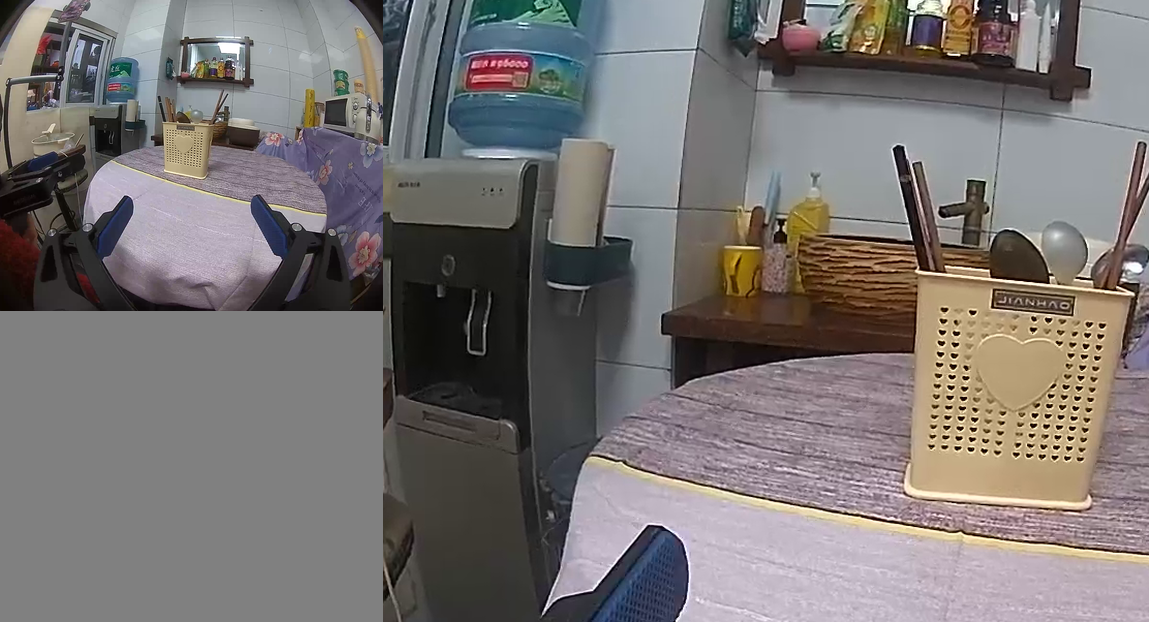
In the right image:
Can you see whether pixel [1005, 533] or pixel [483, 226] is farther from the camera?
Pixel [483, 226].
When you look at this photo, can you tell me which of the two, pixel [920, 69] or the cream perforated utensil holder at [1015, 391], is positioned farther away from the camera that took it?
Pixel [920, 69].
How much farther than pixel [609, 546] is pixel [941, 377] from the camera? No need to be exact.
0.05 metres.
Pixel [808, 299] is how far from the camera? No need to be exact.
1.29 metres.
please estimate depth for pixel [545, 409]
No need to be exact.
1.05 metres.
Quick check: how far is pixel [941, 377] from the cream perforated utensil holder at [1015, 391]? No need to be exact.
0.05 metres.
